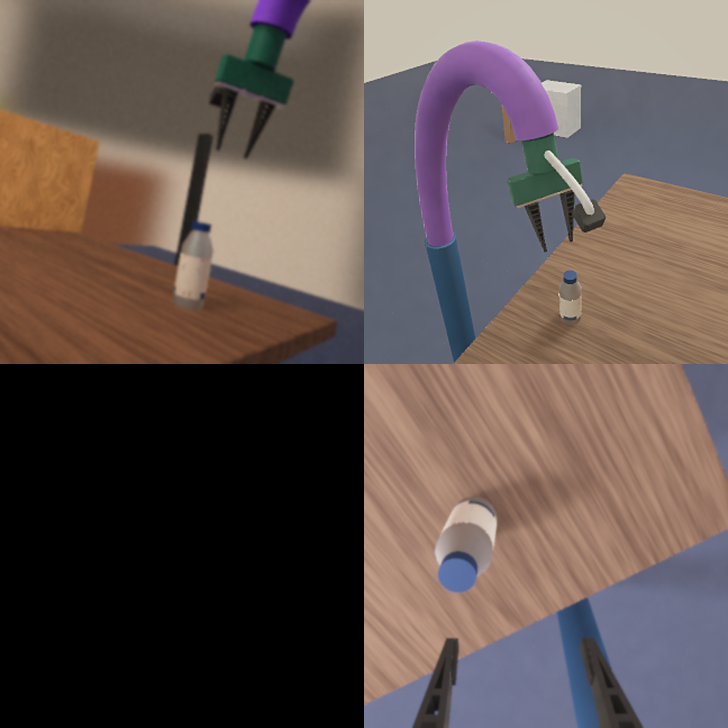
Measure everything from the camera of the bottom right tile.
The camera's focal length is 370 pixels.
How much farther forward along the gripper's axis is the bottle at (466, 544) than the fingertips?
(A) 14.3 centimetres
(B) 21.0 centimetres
(A)
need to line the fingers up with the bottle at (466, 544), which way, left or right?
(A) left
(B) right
(A)
